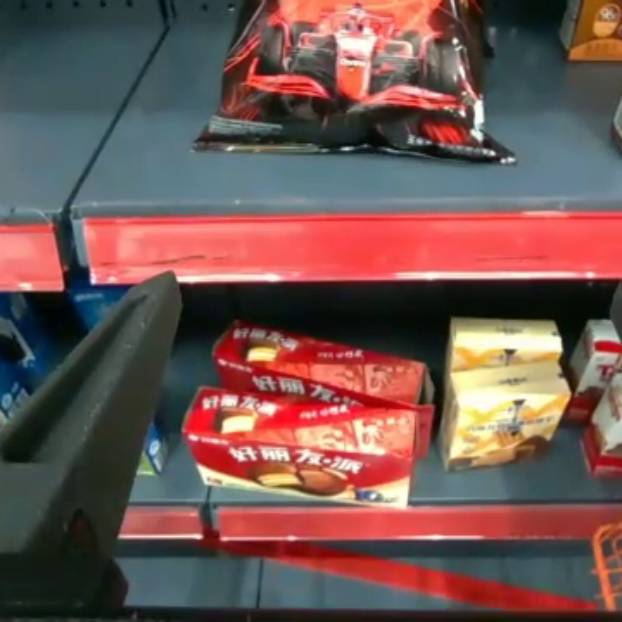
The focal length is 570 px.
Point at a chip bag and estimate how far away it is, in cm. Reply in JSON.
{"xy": [353, 71], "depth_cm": 34.1}
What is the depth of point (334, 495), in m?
0.66
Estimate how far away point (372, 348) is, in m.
0.76
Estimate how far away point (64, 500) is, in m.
0.07
